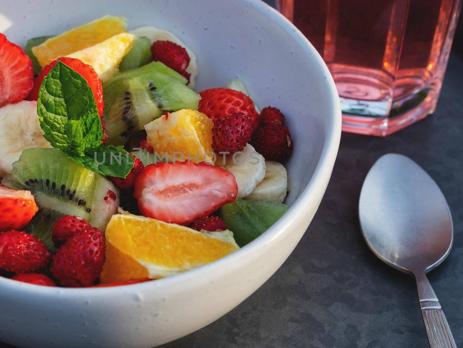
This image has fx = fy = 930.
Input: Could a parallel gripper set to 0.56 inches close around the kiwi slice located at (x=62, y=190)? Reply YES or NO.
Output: NO
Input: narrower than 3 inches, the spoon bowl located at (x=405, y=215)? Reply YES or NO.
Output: YES
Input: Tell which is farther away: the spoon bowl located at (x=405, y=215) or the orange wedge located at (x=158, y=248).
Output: the spoon bowl
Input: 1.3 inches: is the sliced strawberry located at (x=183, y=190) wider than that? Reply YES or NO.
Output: NO
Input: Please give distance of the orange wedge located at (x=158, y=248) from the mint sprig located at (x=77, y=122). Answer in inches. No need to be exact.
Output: roughly 2 inches
